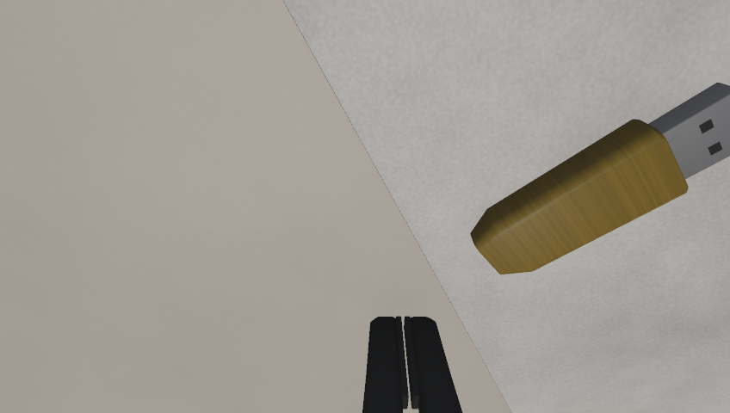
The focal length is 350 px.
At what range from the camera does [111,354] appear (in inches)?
4.31

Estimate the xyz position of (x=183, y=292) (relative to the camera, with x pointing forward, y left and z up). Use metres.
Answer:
(0.093, 0.048, -0.023)

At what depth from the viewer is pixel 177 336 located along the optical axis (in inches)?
4.08

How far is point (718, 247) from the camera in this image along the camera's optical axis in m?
0.080

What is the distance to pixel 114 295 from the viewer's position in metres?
0.095

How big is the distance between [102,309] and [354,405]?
8.4 centimetres

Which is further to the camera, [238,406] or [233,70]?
[238,406]

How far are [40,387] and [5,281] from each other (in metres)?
0.054

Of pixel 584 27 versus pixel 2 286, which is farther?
pixel 2 286

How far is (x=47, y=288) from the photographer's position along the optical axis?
0.094 metres

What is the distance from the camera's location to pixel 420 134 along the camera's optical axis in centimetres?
6.8

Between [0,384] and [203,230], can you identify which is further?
[0,384]

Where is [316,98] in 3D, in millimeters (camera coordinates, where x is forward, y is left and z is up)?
(64, 9, 20)

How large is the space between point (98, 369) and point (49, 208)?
65 mm

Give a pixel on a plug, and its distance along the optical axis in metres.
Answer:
(606, 184), 0.063 metres

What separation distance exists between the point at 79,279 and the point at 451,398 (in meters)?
0.097

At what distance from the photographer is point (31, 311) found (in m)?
0.100

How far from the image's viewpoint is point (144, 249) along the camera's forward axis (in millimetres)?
85
